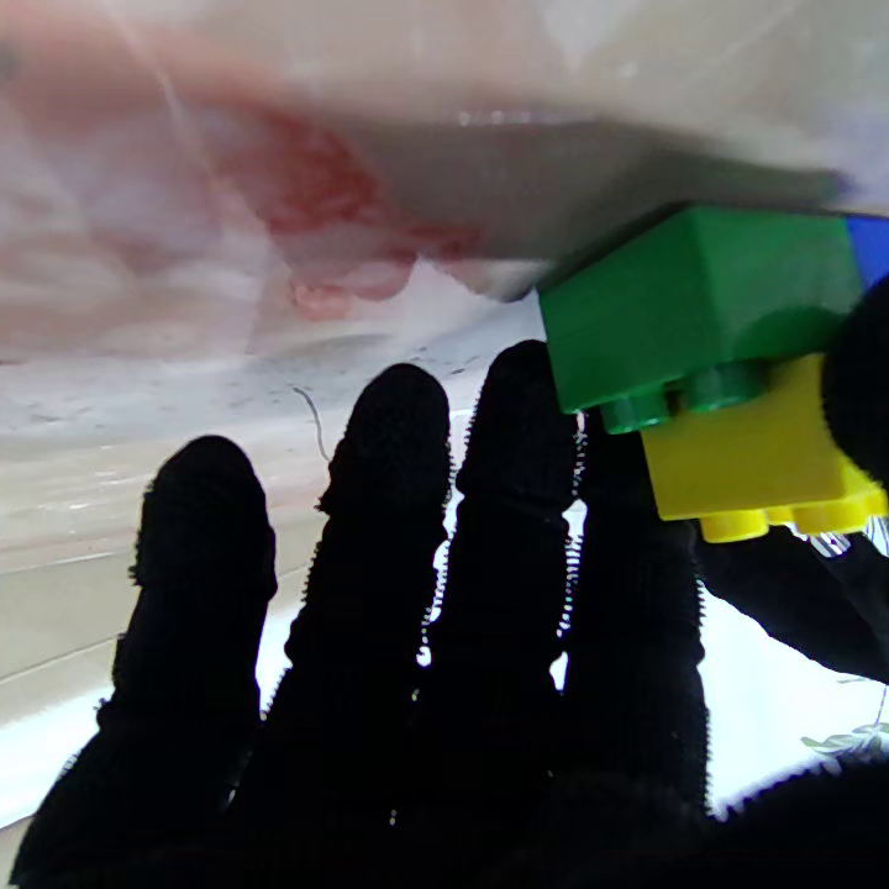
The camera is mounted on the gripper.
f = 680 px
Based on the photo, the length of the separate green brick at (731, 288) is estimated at 1.6 inches.
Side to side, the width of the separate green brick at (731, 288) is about 0.7 inches.
